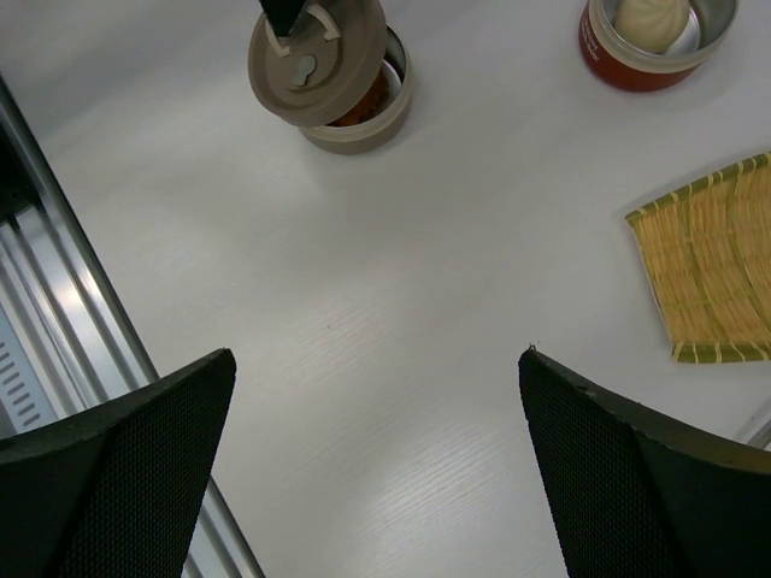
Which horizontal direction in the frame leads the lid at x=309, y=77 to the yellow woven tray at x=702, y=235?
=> right
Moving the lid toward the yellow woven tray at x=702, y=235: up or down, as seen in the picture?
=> down
